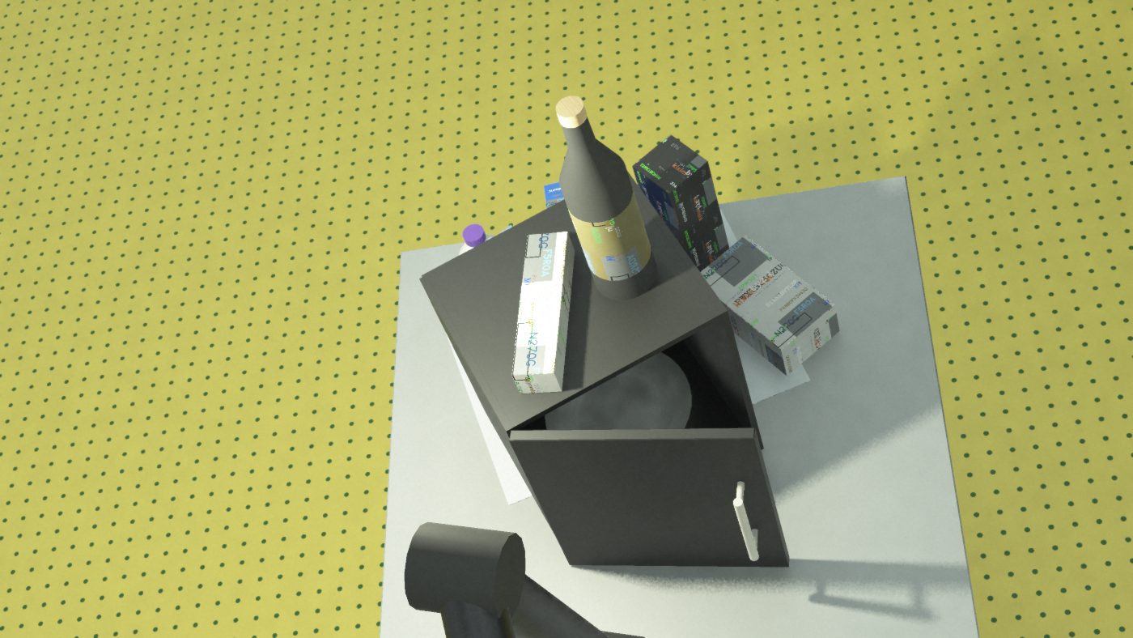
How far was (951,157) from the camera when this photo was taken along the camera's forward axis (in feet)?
10.761

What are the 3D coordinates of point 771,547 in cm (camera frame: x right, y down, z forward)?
(24.8, 27.7, 213.0)

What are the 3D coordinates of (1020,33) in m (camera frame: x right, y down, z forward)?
(0.881, -0.553, 3.413)

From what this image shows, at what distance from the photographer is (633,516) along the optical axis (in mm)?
2106

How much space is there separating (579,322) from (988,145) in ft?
4.835

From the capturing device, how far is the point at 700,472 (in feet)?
6.555

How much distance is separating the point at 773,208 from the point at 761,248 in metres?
0.136

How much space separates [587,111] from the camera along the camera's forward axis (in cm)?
355.2

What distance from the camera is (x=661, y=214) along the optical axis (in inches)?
93.21

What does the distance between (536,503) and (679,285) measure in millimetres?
398

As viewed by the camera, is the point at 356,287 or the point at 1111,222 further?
the point at 356,287

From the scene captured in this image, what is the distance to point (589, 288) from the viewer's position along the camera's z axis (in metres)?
2.089

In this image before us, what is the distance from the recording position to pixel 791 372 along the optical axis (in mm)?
2330

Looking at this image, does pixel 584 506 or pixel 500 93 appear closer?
pixel 584 506

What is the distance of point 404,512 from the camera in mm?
2345

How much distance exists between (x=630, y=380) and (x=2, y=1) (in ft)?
8.042

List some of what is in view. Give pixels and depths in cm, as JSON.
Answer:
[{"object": "bottle", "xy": [604, 209], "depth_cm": 193.1}]
